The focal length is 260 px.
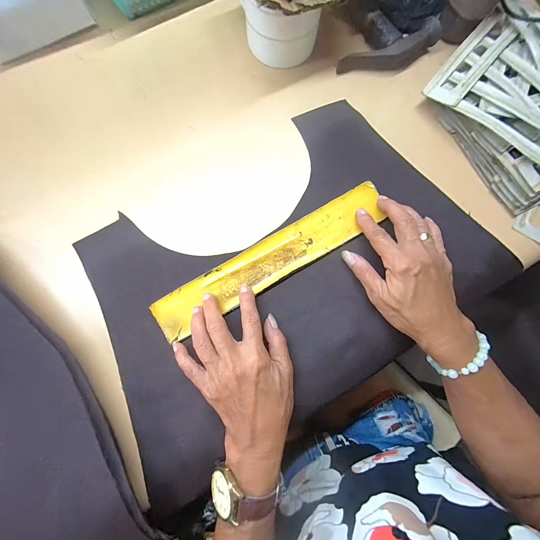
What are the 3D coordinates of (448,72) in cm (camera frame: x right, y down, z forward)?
(21.0, -23.2, 30.1)

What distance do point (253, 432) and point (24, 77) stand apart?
1.563 ft

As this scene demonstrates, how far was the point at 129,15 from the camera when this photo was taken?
31.6 cm

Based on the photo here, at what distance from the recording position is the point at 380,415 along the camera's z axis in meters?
0.37

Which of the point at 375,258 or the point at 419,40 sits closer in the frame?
the point at 375,258

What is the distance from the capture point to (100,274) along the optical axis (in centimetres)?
26.8

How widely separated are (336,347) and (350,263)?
0.291 ft

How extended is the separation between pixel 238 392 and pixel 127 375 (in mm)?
124

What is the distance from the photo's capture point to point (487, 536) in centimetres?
17.0

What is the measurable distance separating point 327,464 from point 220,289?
263mm

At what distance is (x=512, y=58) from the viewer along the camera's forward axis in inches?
11.69

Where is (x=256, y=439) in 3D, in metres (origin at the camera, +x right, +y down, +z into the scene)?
(-0.011, 0.143, 0.217)

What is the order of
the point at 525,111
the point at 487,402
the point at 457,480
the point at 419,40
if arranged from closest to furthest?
the point at 457,480
the point at 487,402
the point at 525,111
the point at 419,40

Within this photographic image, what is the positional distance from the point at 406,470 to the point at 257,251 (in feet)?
0.82

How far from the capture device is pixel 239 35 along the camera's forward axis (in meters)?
0.33

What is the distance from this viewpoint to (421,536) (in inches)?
7.00

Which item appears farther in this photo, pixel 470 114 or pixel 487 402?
pixel 470 114

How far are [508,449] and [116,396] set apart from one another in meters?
0.37

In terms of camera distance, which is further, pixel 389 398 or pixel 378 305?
pixel 389 398

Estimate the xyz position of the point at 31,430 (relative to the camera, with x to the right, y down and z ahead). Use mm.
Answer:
(-514, 345, 552)

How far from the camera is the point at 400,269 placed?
0.24 metres

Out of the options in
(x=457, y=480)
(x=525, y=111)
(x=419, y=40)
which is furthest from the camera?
(x=419, y=40)

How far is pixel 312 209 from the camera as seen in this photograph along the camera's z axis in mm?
288
